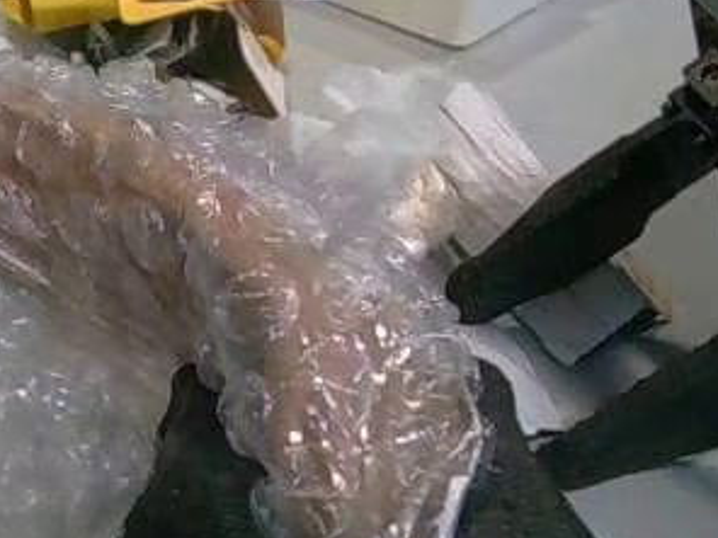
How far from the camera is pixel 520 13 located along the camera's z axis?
16.50 inches

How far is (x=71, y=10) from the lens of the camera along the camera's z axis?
1.082 ft

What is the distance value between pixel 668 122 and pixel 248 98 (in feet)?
0.512

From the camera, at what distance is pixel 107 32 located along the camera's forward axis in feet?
1.096

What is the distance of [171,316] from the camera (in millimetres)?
89

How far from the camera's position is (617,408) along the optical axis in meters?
0.224

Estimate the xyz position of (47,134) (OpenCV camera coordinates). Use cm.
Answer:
(-2.9, -1.3, 9.1)

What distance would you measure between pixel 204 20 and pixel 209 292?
0.926 feet

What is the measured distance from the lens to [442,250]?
294 millimetres

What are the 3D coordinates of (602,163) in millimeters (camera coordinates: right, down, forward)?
(60, -26, 258)

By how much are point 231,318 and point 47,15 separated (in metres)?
0.288

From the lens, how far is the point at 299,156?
0.281 m

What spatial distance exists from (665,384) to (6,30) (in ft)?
0.829

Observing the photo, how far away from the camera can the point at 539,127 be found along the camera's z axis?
1.194 feet

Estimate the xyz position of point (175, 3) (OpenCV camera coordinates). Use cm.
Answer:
(-6.1, -8.7, 32.8)

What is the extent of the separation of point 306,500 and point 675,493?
0.640ft

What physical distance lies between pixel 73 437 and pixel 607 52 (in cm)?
34.1

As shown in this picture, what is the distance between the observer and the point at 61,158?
0.300ft
